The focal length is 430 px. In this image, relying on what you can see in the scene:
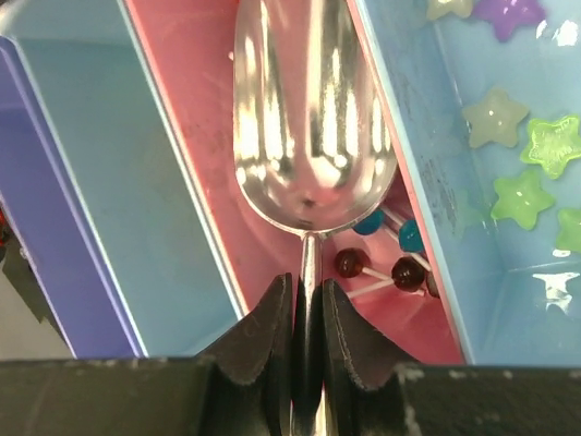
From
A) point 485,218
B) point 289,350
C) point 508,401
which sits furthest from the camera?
point 485,218

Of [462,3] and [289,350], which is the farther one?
[462,3]

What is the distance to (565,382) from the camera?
3.2 cm

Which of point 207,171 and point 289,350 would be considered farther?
point 207,171

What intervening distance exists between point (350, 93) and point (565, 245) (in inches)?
3.82

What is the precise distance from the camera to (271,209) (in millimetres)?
144

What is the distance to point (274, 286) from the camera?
133mm

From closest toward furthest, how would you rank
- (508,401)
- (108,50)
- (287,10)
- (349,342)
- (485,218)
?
(508,401)
(349,342)
(287,10)
(485,218)
(108,50)

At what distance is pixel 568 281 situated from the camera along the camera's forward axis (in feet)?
0.48

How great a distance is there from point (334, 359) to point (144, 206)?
163mm

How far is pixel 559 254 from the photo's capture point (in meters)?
0.15

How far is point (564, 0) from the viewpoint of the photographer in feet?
0.44

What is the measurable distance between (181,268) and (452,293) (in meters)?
0.15

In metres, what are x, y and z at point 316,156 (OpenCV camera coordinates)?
(0.009, -0.020, 0.139)

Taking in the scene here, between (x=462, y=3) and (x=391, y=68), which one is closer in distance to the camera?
(x=391, y=68)

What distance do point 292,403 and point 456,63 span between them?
13.1cm

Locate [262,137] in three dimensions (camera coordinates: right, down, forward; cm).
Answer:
(-0.9, -2.6, 14.4)

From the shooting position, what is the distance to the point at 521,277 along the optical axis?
0.16 meters

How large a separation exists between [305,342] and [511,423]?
87mm

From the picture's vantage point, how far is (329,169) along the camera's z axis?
0.454 feet

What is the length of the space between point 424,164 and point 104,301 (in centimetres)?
21.8

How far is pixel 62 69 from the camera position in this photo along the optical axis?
208 mm

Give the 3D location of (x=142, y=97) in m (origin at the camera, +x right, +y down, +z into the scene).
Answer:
(-0.080, -0.065, 0.238)
